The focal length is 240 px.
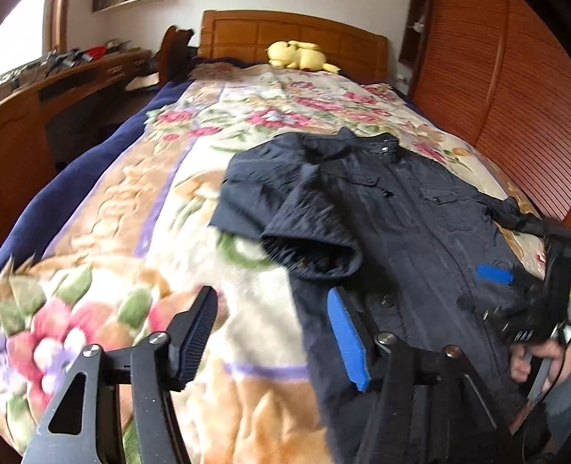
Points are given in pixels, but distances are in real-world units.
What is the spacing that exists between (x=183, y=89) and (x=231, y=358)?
39.99 inches

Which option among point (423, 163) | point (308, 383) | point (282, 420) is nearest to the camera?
point (282, 420)

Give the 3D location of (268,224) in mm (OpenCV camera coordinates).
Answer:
(-19, -9, 281)

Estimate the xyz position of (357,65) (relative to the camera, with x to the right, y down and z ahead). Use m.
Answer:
(0.578, -1.280, 1.474)

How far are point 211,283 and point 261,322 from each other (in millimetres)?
69

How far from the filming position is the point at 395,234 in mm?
324

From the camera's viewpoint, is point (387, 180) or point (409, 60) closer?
point (387, 180)

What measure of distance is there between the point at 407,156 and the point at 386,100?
978 millimetres

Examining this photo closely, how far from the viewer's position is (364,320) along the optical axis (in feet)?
0.288

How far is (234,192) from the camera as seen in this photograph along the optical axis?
0.316m

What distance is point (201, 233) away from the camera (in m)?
0.294

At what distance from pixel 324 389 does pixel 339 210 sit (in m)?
0.242

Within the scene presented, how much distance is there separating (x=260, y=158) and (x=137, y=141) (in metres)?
0.327

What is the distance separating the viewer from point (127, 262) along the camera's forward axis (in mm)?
240

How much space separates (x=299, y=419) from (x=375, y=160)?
1.666 feet

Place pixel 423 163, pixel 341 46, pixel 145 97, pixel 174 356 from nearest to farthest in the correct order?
pixel 174 356, pixel 423 163, pixel 145 97, pixel 341 46

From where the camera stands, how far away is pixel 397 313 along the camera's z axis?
0.229 meters

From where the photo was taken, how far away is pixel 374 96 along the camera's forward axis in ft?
3.889

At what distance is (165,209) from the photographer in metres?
0.316

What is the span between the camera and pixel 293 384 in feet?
0.554

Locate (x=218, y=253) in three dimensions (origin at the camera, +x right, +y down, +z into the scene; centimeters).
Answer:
(-7.9, 2.5, 27.5)

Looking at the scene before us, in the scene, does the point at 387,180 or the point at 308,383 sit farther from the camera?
the point at 387,180

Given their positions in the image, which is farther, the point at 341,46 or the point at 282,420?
the point at 341,46
